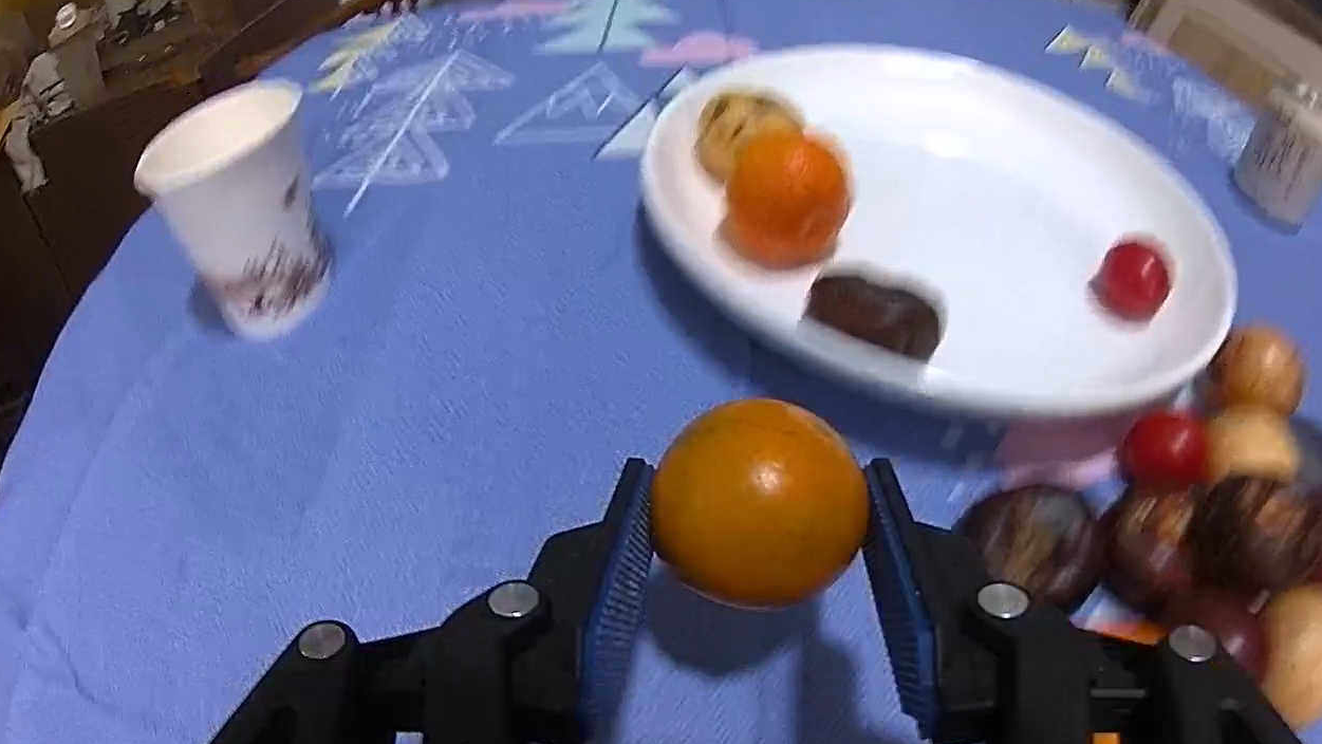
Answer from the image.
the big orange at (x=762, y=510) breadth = 3.5 centimeters
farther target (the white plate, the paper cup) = the white plate
